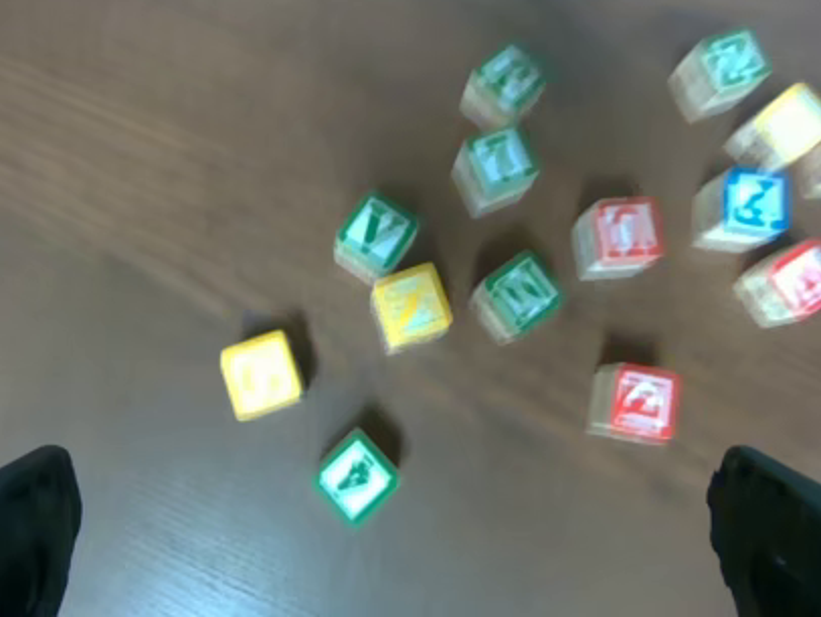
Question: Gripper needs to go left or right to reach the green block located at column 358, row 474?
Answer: Confirmed: left.

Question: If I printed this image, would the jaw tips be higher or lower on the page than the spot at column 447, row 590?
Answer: In the image, the jaw tips appear higher than the spot at column 447, row 590.

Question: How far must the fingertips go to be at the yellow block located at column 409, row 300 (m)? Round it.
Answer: About 0.21 metres from the yellow block located at column 409, row 300.

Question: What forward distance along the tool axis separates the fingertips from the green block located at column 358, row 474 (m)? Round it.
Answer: Still 0.15 metres.

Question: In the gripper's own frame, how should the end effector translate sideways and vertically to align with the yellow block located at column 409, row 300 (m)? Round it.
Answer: To line the gripper up with the yellow block located at column 409, row 300 in its own frame, it should move 0.01 metres right and 0.08 metres down.

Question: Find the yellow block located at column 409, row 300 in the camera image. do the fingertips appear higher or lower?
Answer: In the camera image, the fingertips appear lower than the yellow block located at column 409, row 300.

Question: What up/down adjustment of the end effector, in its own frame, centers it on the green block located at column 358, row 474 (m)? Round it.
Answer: The TCP, moving up or down in the gripper's own frame to center on the green block located at column 358, row 474, needs to go 0.14 metres down.

